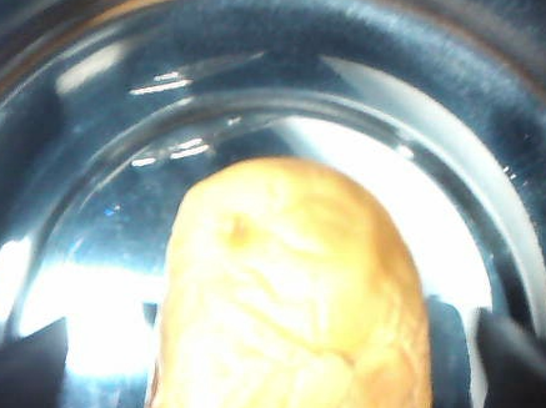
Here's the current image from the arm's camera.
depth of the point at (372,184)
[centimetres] About 14.2 centimetres.
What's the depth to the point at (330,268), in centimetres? About 9.0 centimetres.
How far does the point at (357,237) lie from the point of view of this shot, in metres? About 0.095 metres.
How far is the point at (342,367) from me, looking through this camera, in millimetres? About 86 millimetres.
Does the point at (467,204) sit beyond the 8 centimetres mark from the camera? Yes.
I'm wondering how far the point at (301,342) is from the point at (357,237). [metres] About 0.020 metres.
